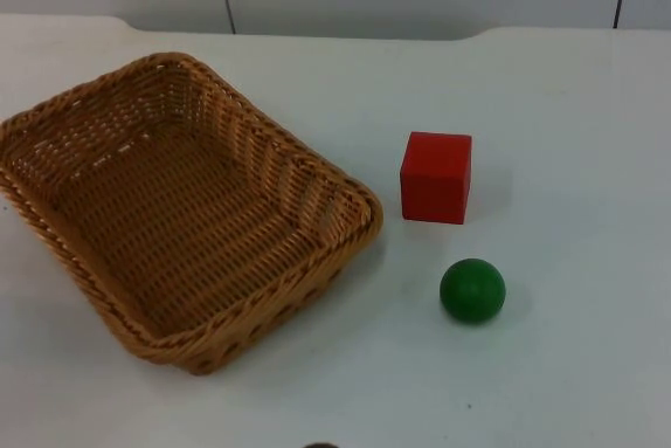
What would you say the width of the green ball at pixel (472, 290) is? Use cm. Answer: The estimated width of the green ball at pixel (472, 290) is 4.2 centimeters.
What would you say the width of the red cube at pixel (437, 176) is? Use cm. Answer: The estimated width of the red cube at pixel (437, 176) is 5.1 centimeters.
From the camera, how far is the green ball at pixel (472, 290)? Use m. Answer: In camera coordinates, the green ball at pixel (472, 290) has a depth of 0.455 meters.
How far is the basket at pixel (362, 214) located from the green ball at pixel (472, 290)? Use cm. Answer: Measured point to point, the basket at pixel (362, 214) and the green ball at pixel (472, 290) are 8.9 centimeters apart.
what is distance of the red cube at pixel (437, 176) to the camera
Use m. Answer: The red cube at pixel (437, 176) has a depth from the camera of 0.507 meters.
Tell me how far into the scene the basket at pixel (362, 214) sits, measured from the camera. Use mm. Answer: The basket at pixel (362, 214) appears at a camera distance of 472 millimeters.
